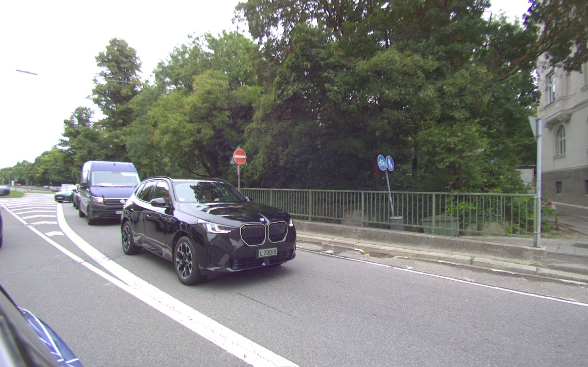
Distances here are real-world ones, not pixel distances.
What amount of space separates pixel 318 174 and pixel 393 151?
4.23m

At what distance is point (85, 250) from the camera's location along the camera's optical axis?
709cm

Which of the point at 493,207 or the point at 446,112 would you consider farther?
the point at 446,112

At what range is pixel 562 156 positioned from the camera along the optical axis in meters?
21.9

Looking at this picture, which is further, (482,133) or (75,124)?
(75,124)

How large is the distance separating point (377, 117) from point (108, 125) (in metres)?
39.9

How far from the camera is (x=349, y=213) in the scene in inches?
620

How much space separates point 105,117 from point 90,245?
3876 centimetres

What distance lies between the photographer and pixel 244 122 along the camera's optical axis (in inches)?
881

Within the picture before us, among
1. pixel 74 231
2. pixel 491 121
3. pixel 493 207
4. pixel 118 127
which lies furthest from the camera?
pixel 118 127

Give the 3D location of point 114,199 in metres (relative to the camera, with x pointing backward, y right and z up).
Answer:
(-11.48, -6.56, -0.63)

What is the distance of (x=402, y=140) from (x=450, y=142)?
246 inches

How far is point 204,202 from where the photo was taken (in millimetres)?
6699

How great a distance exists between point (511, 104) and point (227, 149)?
1664cm

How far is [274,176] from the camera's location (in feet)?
64.6

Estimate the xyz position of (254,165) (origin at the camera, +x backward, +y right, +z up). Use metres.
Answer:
(-20.50, -2.34, 1.10)

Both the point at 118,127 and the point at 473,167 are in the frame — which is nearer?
the point at 473,167

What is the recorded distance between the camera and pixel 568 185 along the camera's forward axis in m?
21.0

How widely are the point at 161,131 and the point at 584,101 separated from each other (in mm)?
26972

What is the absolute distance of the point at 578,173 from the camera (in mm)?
19750

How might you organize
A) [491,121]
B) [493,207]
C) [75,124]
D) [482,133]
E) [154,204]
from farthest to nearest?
1. [75,124]
2. [491,121]
3. [493,207]
4. [482,133]
5. [154,204]

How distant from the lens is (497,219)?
11.6 meters

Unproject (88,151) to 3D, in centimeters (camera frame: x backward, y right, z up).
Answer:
(-3923, -2577, 391)
